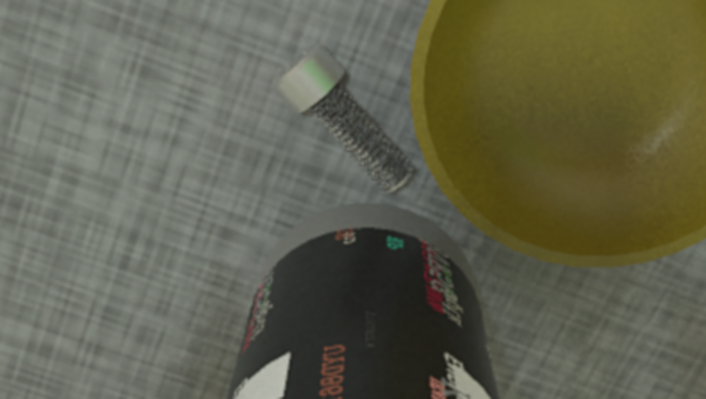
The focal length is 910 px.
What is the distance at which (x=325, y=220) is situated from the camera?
22.9 centimetres

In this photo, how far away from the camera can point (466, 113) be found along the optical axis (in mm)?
214

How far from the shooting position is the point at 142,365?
0.840 feet

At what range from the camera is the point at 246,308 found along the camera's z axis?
248mm

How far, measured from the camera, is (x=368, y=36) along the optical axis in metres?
0.218

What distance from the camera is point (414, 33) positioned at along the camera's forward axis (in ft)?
0.712

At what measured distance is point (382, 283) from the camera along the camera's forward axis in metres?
0.196

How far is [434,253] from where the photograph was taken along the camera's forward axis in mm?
219

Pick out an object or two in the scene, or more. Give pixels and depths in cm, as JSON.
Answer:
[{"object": "bolt", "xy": [341, 115], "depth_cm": 21.3}, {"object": "bowl", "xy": [613, 70], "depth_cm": 21.5}]
